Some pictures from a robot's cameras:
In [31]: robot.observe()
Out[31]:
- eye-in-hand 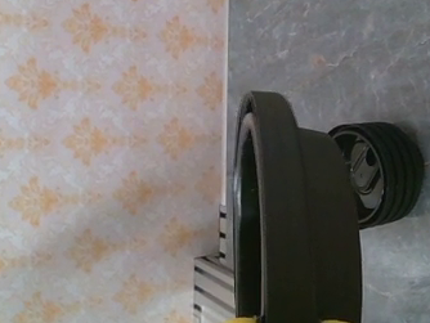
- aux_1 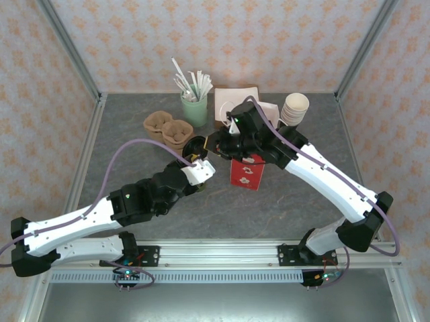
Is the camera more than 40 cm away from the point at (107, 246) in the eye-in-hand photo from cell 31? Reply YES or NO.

YES.

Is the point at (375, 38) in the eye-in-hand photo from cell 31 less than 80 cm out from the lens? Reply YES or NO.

YES.

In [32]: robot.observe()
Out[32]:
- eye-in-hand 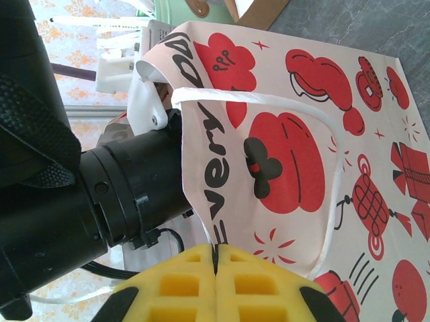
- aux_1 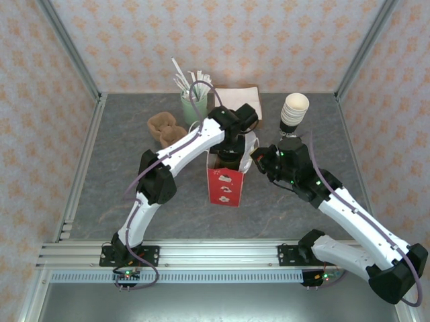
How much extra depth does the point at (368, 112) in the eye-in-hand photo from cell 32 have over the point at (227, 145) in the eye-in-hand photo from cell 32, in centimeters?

7.8 cm.

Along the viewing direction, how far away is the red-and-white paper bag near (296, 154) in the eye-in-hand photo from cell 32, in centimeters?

14.2 cm.

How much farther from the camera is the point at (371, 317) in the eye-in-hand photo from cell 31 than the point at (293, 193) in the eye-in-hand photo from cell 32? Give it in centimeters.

34.0 cm.

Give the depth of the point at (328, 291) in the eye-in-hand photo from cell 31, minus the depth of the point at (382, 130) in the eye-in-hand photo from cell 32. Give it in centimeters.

-10.3 cm.

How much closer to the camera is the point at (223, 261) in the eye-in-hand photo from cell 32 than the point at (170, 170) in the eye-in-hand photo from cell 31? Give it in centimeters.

66.1 cm.

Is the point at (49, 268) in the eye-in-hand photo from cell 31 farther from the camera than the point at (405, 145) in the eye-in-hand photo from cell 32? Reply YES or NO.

YES.

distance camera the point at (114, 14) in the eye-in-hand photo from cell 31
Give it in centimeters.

66.7 cm.

